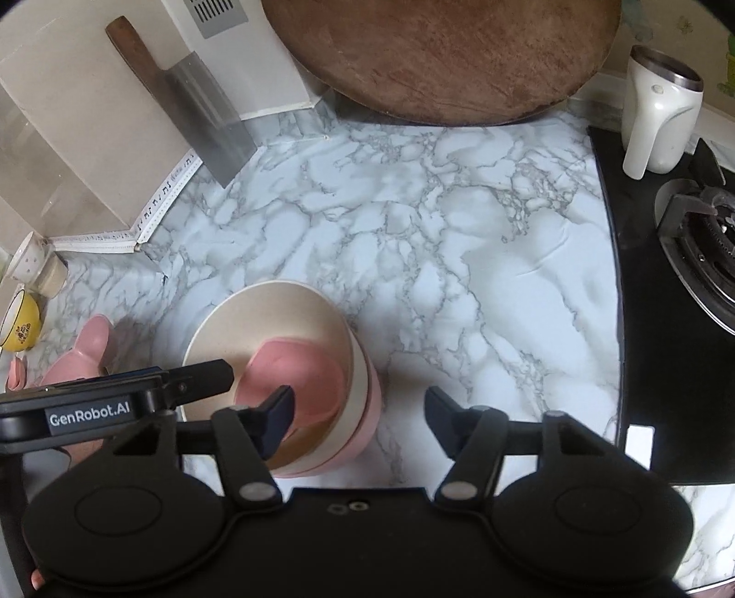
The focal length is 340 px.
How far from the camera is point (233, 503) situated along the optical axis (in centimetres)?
5.3

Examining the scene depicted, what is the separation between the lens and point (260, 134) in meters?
0.452

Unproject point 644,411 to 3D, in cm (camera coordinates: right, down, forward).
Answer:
(20.5, 7.1, 17.5)

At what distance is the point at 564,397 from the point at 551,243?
0.138 metres

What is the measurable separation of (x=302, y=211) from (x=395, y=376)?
0.711 ft

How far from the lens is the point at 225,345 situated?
20.8cm

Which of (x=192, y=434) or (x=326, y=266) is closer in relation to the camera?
(x=192, y=434)

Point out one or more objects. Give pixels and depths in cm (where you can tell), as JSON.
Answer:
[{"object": "cleaver", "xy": [207, 124], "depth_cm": 38.2}, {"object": "yellow cup", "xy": [21, 322]}, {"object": "big round wooden board", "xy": [441, 55], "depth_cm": 28.7}, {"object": "gas stove", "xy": [698, 230]}, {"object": "cream bowl", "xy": [276, 313], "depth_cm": 19.7}, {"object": "pink bowl", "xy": [368, 414]}]

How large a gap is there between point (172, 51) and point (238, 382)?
0.436 meters

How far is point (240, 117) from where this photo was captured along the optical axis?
16.99 inches

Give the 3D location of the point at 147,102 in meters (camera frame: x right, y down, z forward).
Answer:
(-0.264, -0.261, 0.303)

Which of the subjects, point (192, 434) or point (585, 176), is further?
point (585, 176)

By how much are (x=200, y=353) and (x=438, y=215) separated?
0.788ft

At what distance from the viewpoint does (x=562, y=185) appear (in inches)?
11.57

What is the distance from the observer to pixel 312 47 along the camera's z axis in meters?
0.301

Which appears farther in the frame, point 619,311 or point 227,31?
point 227,31

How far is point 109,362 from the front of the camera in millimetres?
285

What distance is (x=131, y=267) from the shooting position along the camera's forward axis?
409 mm
